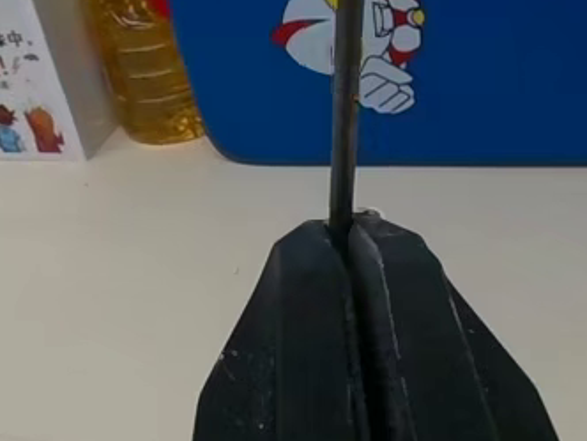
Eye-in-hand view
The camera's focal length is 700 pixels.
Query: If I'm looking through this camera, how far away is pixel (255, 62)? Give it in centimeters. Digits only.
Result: 46.9
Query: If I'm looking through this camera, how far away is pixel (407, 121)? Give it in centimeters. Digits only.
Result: 46.8
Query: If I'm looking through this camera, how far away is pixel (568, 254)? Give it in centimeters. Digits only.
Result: 39.8
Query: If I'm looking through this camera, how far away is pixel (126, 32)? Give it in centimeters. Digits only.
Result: 52.3
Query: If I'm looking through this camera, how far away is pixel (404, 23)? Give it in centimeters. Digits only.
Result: 42.8
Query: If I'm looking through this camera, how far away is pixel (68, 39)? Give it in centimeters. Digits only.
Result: 53.4
